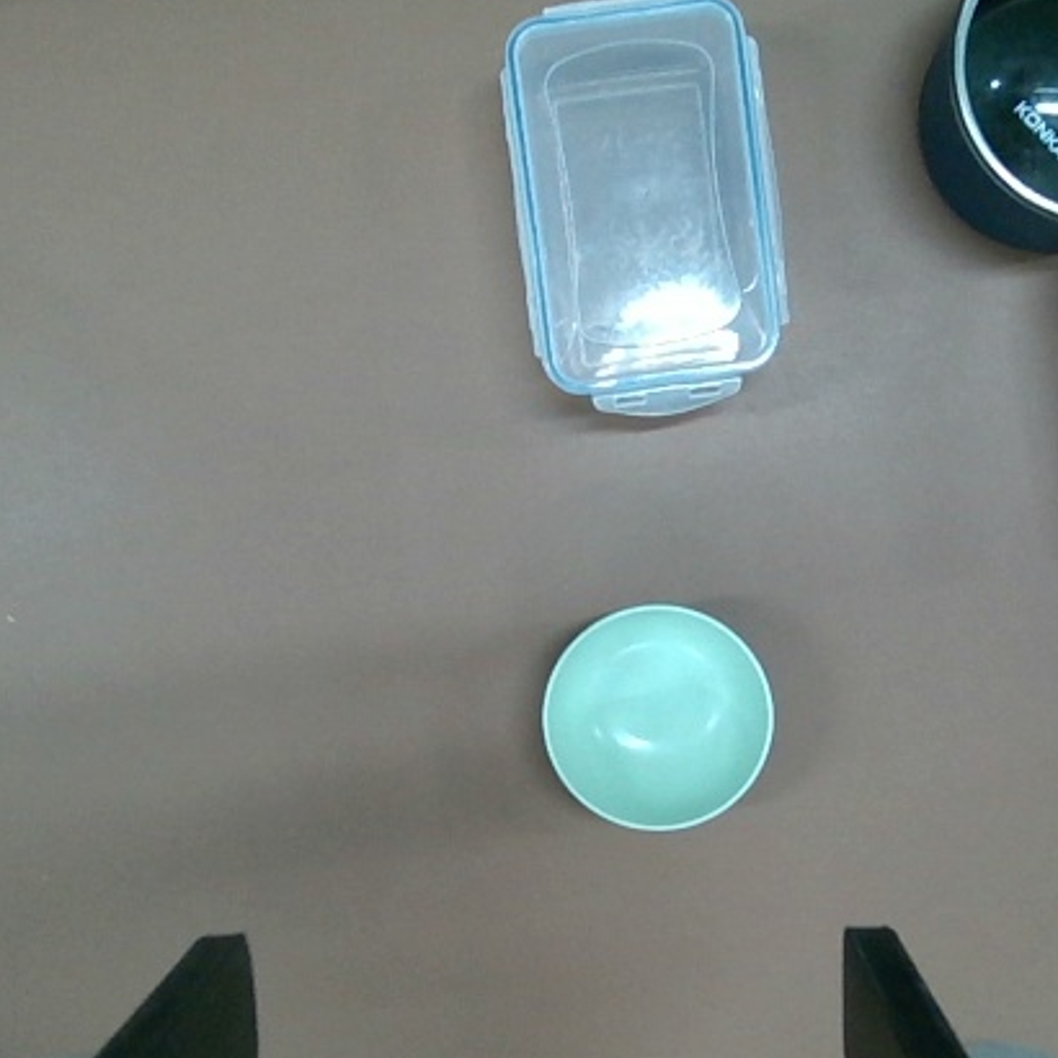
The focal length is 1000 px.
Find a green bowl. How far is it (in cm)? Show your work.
Location: (656, 716)
Opposite edges: (543, 718), (772, 718)
Apparent size = 772 - 543 = 229 px
Real size ≈ 13.7 cm
Depth = focal length × real size / apparent size = 1000 × 13.7 / 229 = 59.8 cm
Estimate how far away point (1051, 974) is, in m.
0.635
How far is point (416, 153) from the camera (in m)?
0.602
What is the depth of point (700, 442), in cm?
61.3
